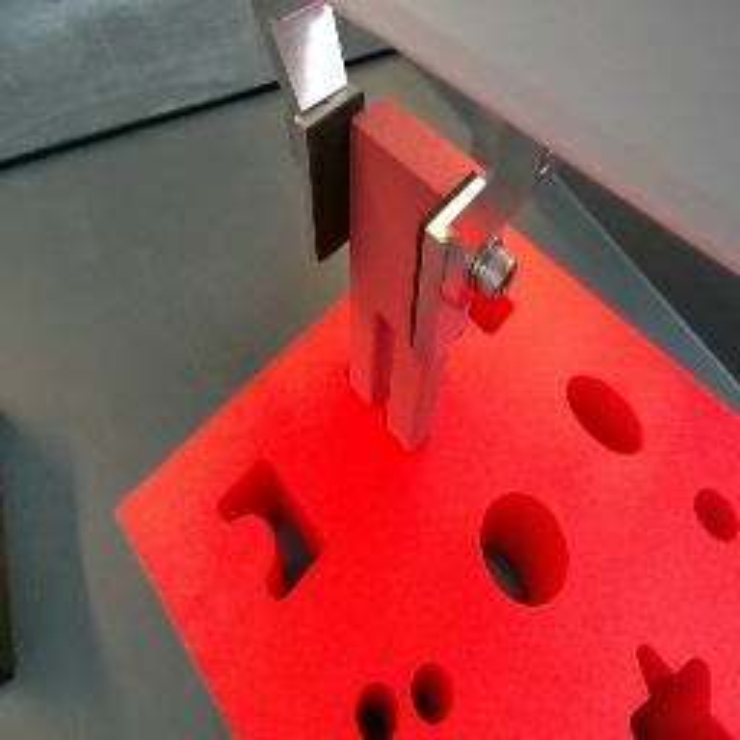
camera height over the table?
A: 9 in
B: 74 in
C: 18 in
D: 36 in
A
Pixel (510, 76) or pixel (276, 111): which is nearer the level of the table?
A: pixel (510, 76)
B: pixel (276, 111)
B
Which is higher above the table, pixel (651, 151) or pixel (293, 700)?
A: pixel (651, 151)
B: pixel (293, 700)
A
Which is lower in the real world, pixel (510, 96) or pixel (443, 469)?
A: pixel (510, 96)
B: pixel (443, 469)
B
